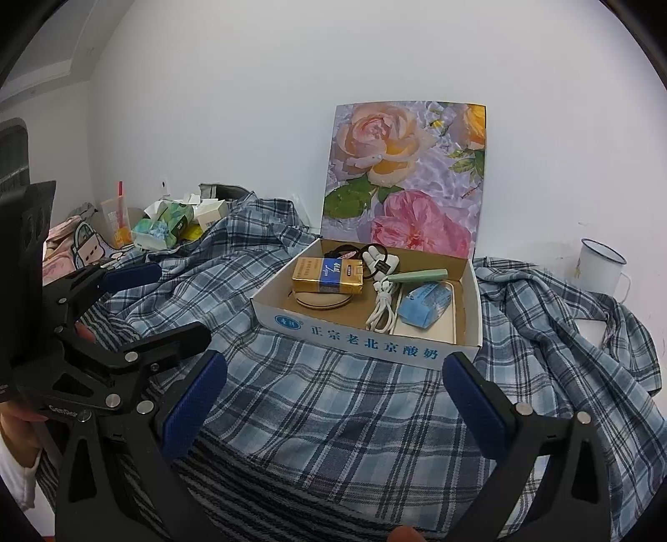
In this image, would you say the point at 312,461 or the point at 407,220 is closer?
the point at 312,461

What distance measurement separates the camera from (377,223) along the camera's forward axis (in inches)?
17.69

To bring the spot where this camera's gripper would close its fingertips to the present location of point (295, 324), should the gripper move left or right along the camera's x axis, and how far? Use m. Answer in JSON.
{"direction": "left", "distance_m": 0.040}

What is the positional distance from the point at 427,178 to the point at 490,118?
193 mm

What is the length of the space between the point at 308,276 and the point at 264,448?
206mm

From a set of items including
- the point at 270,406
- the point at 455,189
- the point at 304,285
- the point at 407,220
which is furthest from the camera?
the point at 407,220

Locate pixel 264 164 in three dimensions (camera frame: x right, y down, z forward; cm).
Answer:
(-18.1, -30.5, 61.9)

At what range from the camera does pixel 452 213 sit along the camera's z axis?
0.378 meters

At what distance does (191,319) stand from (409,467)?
302mm

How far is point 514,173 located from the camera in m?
0.368

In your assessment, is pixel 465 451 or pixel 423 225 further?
pixel 423 225

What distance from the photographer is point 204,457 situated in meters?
0.128

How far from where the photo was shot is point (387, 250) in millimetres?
380

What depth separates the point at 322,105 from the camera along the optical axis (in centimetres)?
47.9

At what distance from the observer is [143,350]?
0.104 meters

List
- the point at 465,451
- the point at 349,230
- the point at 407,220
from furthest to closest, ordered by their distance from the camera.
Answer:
the point at 349,230, the point at 407,220, the point at 465,451

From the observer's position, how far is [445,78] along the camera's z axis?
0.343 meters

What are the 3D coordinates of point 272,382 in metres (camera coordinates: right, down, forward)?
(-0.056, 0.095, 0.219)

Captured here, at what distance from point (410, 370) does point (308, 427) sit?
108mm

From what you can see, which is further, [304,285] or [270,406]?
[304,285]

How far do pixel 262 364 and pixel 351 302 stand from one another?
0.453 ft

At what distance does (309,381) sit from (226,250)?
1.144 feet

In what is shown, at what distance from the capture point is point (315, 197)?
59.8cm

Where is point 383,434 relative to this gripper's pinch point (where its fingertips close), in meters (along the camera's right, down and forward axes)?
(0.038, 0.081, 0.037)

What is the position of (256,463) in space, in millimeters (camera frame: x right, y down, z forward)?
(-55, 134, 145)

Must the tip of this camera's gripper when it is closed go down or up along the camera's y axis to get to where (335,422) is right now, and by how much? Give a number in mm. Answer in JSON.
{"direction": "down", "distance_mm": 77}

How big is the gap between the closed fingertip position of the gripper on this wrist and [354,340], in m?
0.112
